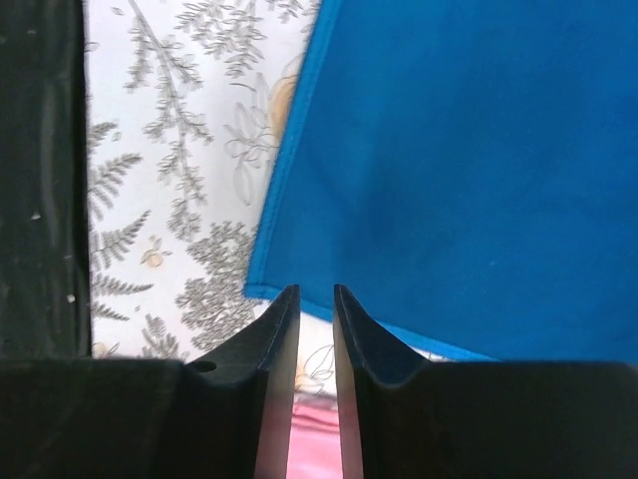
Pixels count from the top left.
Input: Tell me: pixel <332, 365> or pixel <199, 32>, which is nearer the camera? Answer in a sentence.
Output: Pixel <199, 32> is nearer the lens.
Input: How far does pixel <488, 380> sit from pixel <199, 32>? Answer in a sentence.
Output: I'd say 20.0 cm.
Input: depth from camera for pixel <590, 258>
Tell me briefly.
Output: 19.3 cm or so.
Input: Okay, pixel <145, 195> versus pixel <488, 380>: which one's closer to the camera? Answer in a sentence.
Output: It's pixel <488, 380>.
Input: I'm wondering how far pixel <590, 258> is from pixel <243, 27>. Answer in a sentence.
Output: My estimate is 20.2 cm.
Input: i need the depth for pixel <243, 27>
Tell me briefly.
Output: 18.1 cm, roughly.
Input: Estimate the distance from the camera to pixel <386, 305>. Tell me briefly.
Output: Looks like 20.7 cm.
